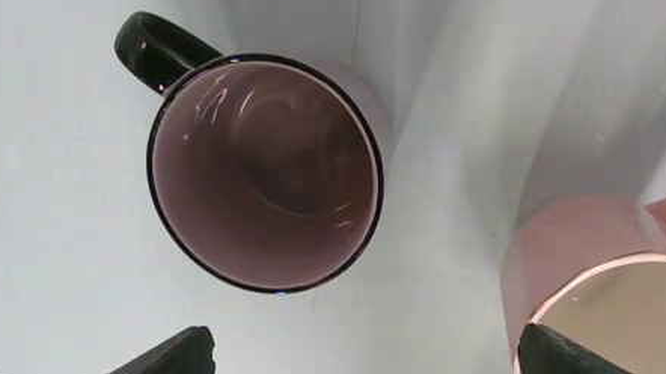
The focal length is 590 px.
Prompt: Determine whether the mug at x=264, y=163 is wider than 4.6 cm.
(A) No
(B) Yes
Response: B

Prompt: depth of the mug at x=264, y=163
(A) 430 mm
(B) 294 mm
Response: B

